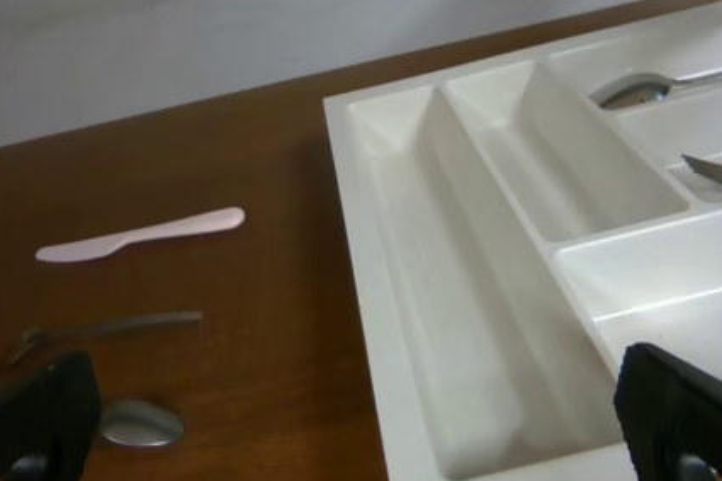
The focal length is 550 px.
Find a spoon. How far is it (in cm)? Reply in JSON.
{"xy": [140, 425], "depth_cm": 28.0}
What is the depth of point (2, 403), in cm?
7.2
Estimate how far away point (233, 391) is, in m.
0.294
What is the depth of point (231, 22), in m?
0.573
